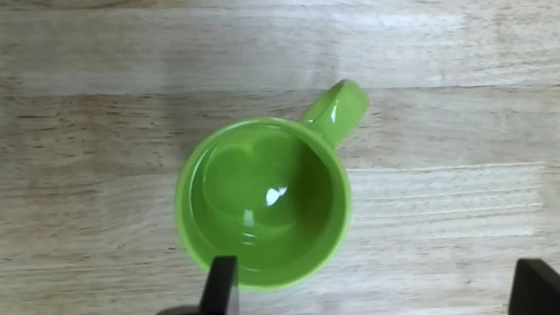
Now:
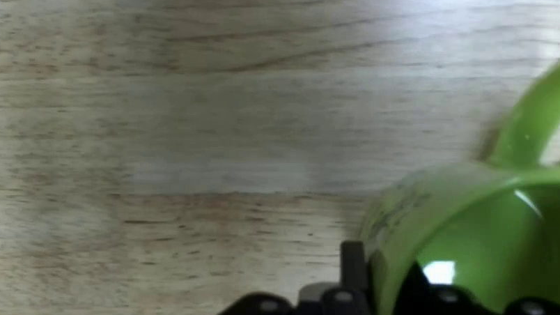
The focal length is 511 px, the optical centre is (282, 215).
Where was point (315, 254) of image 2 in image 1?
[155, 136]
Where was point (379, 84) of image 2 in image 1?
[191, 20]
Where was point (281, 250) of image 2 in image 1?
[132, 134]
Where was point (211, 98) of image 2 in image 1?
[76, 27]
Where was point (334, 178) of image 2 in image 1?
[165, 84]
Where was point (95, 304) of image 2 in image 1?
out of view
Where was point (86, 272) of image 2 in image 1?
out of view
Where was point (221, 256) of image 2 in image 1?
[90, 140]
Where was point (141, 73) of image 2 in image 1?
[24, 9]
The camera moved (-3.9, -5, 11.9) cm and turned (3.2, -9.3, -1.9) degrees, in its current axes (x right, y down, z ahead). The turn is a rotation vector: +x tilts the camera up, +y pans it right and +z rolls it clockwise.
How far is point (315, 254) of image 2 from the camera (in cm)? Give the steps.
Same point in image 1: (155, 136)
Lens distortion: small
Corrected for the turn = (155, 136) rotated by (-3.2, 9.3, 1.9) degrees = (243, 164)
Shift in y = 164 − 254 = -90 px
Pixels from centre = 164 − 215 = -51 px
Depth = (focal length × move down − pixels from centre × move ahead) ÷ shift = (511 × (-5) − (-51) × 11.9) ÷ (-90) = (-2555 − (-606.9)) ÷ (-90) = -1948.1 ÷ (-90) = 21.6 cm
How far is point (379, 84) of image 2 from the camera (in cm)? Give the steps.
Same point in image 1: (191, 20)
Lens distortion: small
Corrected for the turn = (191, 20) rotated by (-3.2, 9.3, 1.9) degrees = (282, 53)
Shift in x = 282 − 379 = -97 px
Pixels from centre = 282 − 282 = 0 px
Depth = (focal length × move right − pixels from centre × move ahead) ÷ shift = (511 × (-3.9) − 0 × 11.9) ÷ (-97) = (-1992.9 − 0) ÷ (-97) = -1992.9 ÷ (-97) = 20.5 cm
